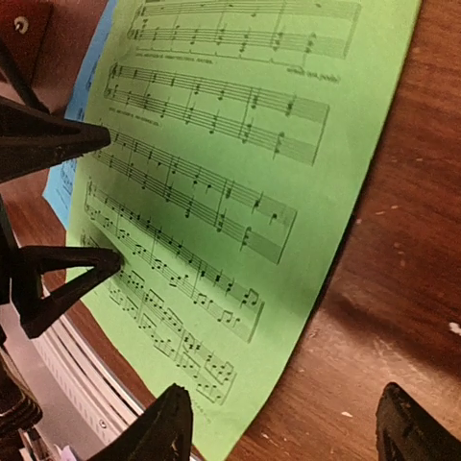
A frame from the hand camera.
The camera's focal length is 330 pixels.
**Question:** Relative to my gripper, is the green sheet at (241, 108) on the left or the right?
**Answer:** I'm going with left.

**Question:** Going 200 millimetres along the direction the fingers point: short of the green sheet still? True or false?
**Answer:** false

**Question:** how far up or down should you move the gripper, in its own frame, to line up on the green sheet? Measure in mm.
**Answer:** About 81 millimetres up.

